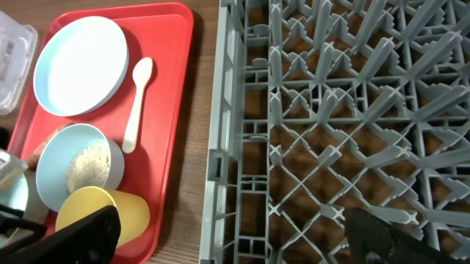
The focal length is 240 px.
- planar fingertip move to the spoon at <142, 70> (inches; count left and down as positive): +5.7, -0.1
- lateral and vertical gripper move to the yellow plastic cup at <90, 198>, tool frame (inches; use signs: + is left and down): +6.5, +4.4
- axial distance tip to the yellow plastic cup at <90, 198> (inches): 5.6
